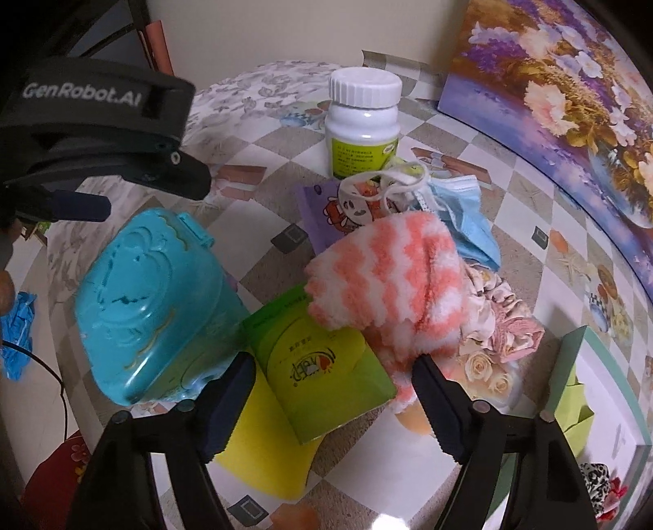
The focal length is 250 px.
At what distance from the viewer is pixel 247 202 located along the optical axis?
210 mm

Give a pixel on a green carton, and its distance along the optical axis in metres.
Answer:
[327,367], 0.097 metres

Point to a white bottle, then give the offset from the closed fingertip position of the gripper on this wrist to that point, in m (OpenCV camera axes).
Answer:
[363,122], offset (0.021, -0.149, 0.014)

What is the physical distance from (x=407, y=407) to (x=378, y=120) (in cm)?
18.5

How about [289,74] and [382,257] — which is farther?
[289,74]

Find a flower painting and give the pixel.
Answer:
(571, 82)

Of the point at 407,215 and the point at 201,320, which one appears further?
the point at 407,215

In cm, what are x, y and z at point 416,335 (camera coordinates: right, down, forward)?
(3.6, 2.0, 9.9)

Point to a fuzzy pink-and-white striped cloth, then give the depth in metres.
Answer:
[388,277], 0.101 metres

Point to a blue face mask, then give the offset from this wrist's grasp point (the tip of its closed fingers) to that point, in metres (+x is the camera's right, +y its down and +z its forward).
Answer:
(465,212), offset (0.076, -0.079, -0.005)

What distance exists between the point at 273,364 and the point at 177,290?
0.051m

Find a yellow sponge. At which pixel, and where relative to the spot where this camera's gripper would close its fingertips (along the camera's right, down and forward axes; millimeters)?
(265, 461), offset (-33, 48, -32)

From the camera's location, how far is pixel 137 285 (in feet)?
0.257

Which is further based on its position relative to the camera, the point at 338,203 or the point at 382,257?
the point at 338,203

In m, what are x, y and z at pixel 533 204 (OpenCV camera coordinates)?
(0.232, -0.096, 0.206)

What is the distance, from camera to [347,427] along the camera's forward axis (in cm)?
13.5

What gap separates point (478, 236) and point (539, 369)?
4.74 inches

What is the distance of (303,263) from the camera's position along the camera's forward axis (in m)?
0.181

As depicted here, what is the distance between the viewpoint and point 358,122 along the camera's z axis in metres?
0.143

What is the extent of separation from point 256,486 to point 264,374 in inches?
2.52

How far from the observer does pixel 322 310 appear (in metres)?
0.095

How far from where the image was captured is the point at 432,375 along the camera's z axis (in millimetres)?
88

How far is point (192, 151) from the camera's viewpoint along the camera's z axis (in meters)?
0.261
